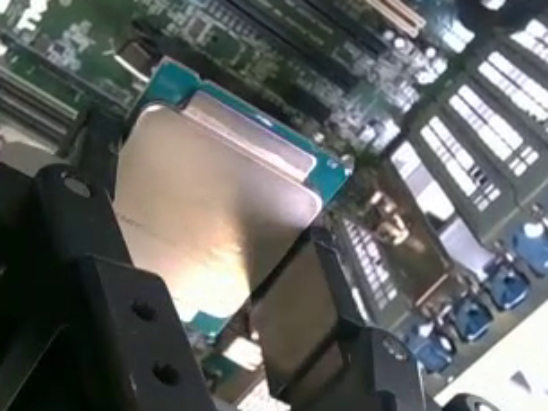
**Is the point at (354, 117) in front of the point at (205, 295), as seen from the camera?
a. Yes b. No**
b.

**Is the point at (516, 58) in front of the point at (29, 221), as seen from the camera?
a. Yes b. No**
b.

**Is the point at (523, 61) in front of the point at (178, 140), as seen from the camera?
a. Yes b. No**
b.

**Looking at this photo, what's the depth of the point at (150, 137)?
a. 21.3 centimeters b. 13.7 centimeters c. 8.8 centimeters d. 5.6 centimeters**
b.

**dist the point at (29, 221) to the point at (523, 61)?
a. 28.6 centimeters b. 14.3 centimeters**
a.

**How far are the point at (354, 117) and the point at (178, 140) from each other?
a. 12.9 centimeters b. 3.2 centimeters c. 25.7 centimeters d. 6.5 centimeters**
c.

